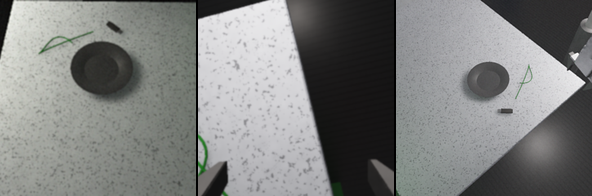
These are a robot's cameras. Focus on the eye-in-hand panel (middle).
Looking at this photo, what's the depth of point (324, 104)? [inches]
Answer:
39.9
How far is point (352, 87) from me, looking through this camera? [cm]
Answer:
98.0
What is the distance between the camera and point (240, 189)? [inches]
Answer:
10.8
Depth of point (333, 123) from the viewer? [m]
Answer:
1.036
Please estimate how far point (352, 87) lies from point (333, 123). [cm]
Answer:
21.1
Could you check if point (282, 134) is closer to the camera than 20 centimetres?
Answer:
No
